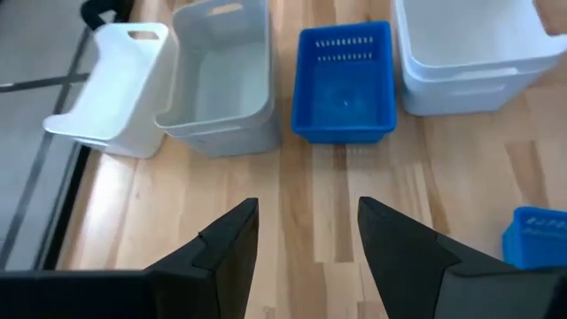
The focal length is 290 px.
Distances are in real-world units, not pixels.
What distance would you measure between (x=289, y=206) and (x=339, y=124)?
126 millimetres

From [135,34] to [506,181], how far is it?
0.570 meters

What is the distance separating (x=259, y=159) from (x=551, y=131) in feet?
1.147

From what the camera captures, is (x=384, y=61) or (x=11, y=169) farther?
(x=11, y=169)

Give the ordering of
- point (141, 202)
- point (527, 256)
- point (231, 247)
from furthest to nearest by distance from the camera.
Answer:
point (141, 202)
point (527, 256)
point (231, 247)

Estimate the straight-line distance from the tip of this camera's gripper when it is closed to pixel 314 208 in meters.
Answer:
0.245

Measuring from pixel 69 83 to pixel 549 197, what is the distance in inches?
102.46

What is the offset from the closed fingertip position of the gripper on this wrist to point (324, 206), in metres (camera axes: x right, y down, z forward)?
(0.037, 0.035, 0.239)

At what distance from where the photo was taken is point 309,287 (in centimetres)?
31.7

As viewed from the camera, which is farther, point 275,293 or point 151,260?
point 151,260

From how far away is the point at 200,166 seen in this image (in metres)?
0.409

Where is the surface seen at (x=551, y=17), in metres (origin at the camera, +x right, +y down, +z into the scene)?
(0.356, -0.194, 0.382)

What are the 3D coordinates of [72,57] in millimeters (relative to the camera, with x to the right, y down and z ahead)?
(-1629, -800, 2164)

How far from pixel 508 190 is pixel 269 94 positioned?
283mm

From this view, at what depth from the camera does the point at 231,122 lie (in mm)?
319

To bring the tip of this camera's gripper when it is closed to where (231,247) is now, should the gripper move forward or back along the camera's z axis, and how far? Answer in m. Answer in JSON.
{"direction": "back", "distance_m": 0.043}

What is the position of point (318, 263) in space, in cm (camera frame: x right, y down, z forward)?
(3.7, 11.5, 32.5)

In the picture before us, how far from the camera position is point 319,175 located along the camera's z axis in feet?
1.198

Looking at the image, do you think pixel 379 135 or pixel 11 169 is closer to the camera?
pixel 379 135

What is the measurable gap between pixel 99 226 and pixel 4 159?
86.36 inches

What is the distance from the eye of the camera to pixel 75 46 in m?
2.203

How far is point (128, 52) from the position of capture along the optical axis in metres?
0.472

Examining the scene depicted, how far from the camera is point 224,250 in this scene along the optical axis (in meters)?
0.065

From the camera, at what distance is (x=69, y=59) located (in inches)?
84.93

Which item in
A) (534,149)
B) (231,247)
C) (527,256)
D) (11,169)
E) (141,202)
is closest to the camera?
(231,247)

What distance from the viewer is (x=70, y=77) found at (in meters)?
2.076

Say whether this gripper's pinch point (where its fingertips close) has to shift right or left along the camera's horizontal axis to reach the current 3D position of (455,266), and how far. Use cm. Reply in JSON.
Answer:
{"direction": "right", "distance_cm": 2.5}
